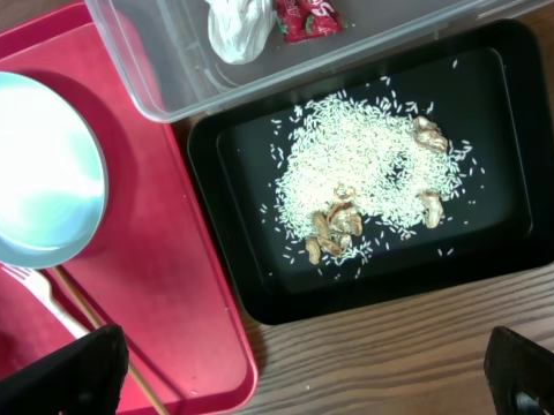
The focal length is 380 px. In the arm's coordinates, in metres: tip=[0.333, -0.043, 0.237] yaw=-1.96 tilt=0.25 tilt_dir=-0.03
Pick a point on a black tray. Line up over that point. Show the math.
Black tray: pixel (474, 73)
Spot straight below the gripper: (331, 192)
Offset right in the picture ≈ 0.113 m
Offset up in the picture ≈ 0.101 m
Picture right, in the arm's axes = (cos(yaw), sin(yaw)) = (cos(-1.96), sin(-1.96)) = (-0.379, -0.925)
Picture up, in the arm's axes = (-sin(yaw), cos(yaw)) = (0.925, -0.379)
Move = offset right × picture right + offset up × picture up = 0.113 × (-0.379, -0.925) + 0.101 × (0.925, -0.379) = (0.051, -0.143) m
Target = tip + move = (0.333, -0.043) + (0.051, -0.143) = (0.384, -0.186) m
Distance to move = √(0.051² + (-0.143)²) = 0.152 m
Lined up to begin with (within 0.02 m)? 0.152 ≥ 0.02, so no
